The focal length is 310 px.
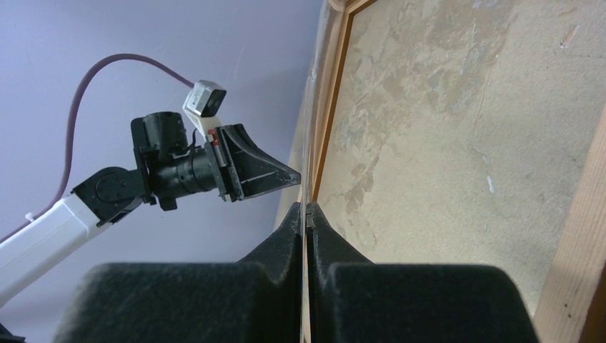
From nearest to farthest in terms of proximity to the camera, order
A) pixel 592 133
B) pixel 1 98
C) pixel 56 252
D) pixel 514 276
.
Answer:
1. pixel 592 133
2. pixel 514 276
3. pixel 56 252
4. pixel 1 98

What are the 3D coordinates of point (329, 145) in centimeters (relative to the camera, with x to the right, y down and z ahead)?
(2.6, -3.9, 39.0)

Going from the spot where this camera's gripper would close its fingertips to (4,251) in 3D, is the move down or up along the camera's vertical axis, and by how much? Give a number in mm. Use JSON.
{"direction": "down", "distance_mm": 73}

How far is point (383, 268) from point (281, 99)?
576 millimetres

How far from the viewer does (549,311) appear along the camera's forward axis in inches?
4.40

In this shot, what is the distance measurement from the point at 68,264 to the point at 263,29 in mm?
579

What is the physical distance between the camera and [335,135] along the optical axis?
377 millimetres

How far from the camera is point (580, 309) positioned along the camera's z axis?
0.10 m

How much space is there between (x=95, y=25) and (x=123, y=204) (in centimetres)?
29.3

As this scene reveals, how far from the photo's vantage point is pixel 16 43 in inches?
17.97

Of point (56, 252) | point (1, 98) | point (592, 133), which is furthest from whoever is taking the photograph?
point (1, 98)

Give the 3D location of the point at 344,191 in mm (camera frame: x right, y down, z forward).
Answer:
(37, 15, 331)

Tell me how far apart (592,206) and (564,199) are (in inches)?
0.98

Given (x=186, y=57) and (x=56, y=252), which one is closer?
(x=56, y=252)

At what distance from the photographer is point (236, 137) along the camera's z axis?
0.41 m

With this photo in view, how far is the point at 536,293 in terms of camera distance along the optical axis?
0.432 feet

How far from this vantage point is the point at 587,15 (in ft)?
0.42

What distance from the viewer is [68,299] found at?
2.023 feet

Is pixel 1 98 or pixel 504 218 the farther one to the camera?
pixel 1 98

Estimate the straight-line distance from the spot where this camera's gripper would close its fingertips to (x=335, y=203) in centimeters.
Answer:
20.3

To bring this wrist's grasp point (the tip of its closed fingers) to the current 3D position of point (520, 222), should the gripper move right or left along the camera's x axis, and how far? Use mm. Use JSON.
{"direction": "right", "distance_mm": 100}

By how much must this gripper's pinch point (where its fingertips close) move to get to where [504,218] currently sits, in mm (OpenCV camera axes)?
(97, 5, 1)

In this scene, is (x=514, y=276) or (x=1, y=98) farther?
(x=1, y=98)

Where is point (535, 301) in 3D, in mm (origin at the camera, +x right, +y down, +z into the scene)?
(97, 53, 131)

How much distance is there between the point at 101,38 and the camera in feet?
1.58

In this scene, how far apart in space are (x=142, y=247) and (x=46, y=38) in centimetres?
39.0

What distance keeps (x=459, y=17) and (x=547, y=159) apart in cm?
11.5
